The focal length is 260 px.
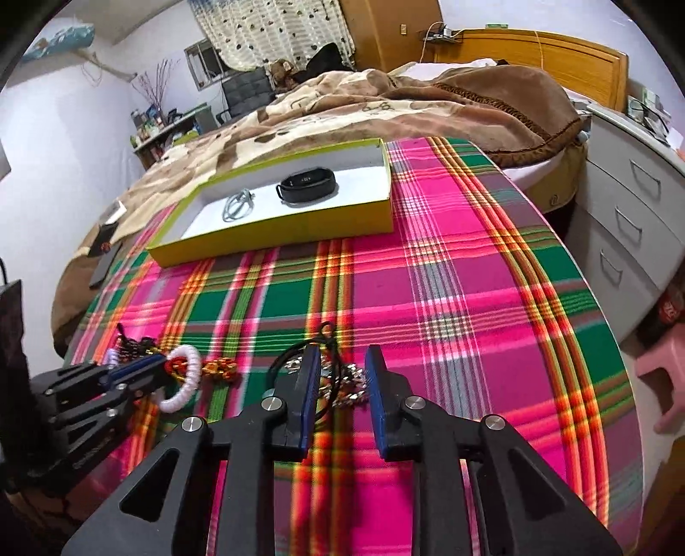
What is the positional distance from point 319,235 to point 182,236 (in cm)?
22.0

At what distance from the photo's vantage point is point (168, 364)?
0.15 metres

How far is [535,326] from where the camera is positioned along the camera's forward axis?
0.13 m

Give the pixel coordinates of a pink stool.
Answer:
(665, 363)

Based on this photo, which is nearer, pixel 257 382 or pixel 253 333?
pixel 257 382

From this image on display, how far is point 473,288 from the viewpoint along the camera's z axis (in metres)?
0.16

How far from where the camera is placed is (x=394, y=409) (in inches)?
2.99

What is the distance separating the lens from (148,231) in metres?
0.38

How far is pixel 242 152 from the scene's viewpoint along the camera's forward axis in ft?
2.30

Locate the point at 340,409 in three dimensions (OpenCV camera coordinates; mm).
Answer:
(0, 65, 130)

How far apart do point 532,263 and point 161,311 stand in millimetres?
330

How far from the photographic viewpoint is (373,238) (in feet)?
0.70

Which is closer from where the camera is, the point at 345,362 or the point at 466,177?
the point at 345,362

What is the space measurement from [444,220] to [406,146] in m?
0.19

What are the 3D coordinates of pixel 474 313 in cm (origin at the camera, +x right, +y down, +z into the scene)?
(8.2, 1.6, 14.7)

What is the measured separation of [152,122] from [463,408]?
2979 millimetres

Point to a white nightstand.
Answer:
(633,223)

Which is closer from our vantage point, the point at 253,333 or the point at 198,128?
the point at 253,333

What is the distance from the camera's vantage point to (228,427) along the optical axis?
6.9cm
